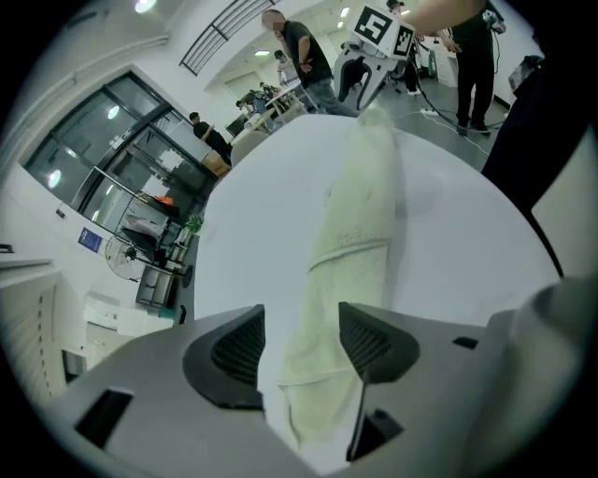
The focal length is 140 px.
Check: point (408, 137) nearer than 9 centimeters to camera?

no

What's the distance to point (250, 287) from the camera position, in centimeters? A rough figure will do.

25 centimeters

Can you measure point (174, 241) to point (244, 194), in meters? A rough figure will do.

3.23 meters

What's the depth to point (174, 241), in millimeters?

2435 millimeters

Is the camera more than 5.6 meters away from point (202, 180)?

no

